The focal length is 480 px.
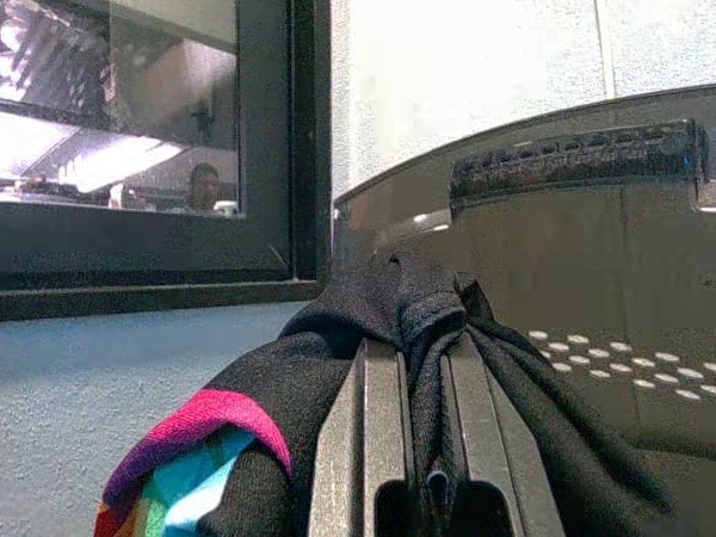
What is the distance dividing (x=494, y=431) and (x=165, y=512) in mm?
58

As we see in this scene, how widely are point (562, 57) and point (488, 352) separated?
431mm

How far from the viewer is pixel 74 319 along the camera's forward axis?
1.397 feet

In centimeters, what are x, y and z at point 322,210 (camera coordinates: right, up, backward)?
(-4.4, 7.2, -59.8)

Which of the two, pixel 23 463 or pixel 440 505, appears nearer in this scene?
pixel 440 505

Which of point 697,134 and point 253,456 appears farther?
point 697,134

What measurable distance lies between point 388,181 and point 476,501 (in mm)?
323

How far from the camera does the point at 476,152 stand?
1.058ft

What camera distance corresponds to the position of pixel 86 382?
430 millimetres

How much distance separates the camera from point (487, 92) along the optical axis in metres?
0.487

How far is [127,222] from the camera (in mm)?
478

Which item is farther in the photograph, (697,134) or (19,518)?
(19,518)

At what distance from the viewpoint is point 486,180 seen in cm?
31.7

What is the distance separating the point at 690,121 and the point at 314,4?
50.5 centimetres

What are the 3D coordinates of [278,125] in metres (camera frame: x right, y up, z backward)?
(-0.100, 0.179, -0.605)

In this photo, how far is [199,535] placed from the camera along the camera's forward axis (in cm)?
7.0

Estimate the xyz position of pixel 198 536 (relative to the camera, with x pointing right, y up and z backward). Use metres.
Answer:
(-0.023, -0.039, -0.070)

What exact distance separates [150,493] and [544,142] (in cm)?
27.9

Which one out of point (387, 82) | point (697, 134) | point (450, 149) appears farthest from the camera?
point (387, 82)

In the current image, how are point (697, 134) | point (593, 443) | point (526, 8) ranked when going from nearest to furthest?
1. point (593, 443)
2. point (697, 134)
3. point (526, 8)

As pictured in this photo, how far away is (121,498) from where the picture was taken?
92 millimetres

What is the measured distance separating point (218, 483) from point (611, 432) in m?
0.076

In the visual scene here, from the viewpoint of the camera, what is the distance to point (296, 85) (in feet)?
2.034
